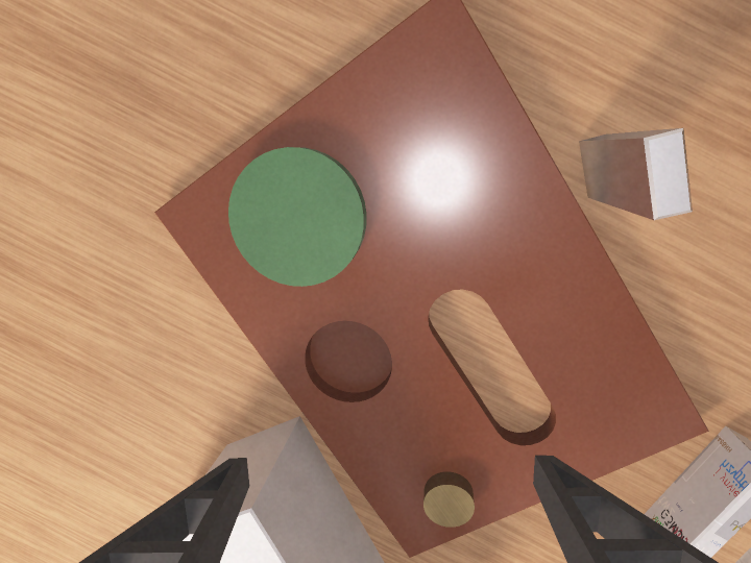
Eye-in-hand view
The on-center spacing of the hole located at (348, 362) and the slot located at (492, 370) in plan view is 60 mm.
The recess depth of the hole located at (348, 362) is 9 mm.
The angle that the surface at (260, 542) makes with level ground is 0 deg.
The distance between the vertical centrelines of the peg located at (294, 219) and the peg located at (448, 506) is 136 mm.
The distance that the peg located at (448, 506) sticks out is 8 mm.
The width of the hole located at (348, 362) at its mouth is 37 mm.
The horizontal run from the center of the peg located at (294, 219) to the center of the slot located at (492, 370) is 99 mm.
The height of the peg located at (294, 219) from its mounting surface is 7 mm.
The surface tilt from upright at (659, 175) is 90 deg.
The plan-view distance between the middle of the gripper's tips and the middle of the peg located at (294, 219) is 69 mm.
